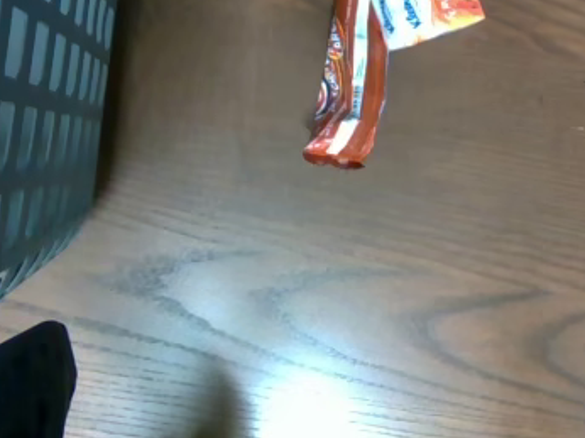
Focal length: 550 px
Operator: How far is the small orange packet at pixel [425, 2] from where the picture was taken in m? A rough figure will do. Format: JSON
Robot: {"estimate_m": 0.36}
Operator: Advance the TCP 0.16 m along its approach direction: would it remain short of the brown snack bar at pixel [354, 73]? Format: JSON
Robot: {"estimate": true}
Operator: Lateral offset direction of the small orange packet at pixel [425, 2] relative to the TCP: left or right? Format: JSON
Robot: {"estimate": "right"}
Operator: does the gripper's pointing line pass within 0.029 m of the brown snack bar at pixel [354, 73]
Format: JSON
Robot: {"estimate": false}
